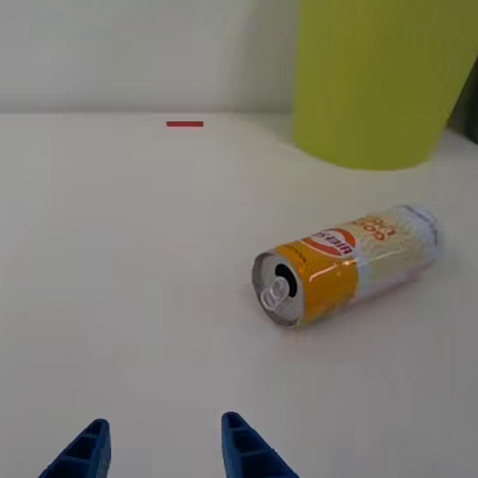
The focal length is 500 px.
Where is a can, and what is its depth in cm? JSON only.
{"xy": [313, 277], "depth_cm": 30.5}
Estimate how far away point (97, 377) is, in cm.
29.8
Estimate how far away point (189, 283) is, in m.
0.368
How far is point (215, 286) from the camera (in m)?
0.366
